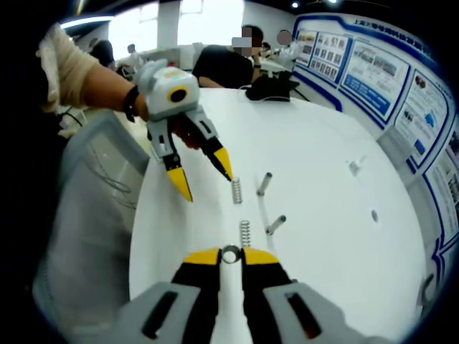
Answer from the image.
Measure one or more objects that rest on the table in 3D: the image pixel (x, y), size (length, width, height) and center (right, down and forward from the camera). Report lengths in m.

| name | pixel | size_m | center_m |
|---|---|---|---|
| metal rod | [281, 219] | [0.012, 0.012, 0.058] | [0.069, 0.084, 0.218] |

